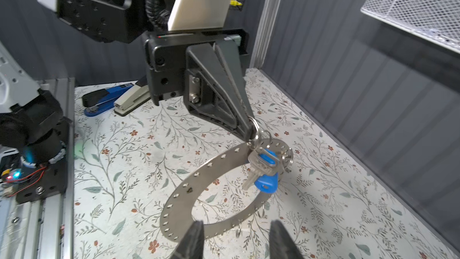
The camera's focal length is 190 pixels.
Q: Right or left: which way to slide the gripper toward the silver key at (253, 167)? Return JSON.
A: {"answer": "right"}
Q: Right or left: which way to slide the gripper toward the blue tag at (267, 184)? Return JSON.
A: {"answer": "right"}
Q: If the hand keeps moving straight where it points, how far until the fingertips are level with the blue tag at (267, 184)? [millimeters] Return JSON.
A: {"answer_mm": 53}
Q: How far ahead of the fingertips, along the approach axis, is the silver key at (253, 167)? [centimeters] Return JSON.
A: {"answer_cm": 6.0}
